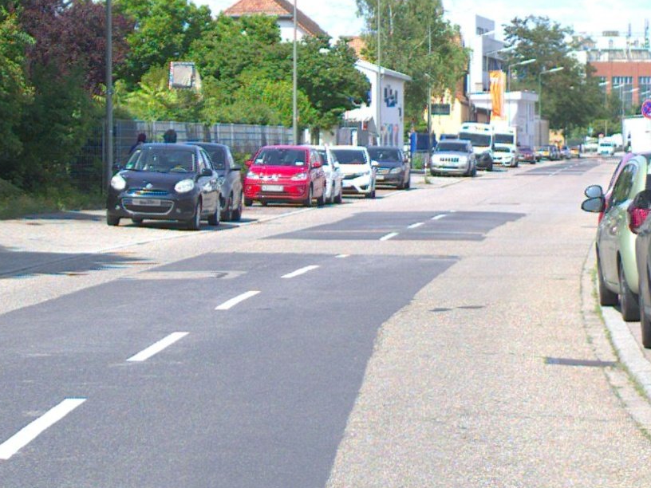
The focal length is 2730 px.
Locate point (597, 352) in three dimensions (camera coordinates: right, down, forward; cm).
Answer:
(207, 82, 2100)

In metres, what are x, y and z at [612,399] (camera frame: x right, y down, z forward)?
(1.82, 0.98, 17.45)

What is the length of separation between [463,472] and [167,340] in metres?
8.19

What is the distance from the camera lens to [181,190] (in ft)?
159

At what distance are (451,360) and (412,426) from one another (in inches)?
185

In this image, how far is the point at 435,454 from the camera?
1395cm

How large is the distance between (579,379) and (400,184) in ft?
198

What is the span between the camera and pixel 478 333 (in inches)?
895

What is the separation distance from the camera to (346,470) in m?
12.9

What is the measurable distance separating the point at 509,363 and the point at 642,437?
4.87m

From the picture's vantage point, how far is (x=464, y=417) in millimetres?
16025

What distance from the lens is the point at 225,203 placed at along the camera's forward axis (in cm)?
4901

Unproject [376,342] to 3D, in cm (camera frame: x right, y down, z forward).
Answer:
(40, 75, 2106)

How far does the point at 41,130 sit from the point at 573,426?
40.9 meters

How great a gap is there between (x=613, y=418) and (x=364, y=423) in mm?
1750

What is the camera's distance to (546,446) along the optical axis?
1466 cm

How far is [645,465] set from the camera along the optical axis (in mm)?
13816

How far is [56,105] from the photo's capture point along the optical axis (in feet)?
188
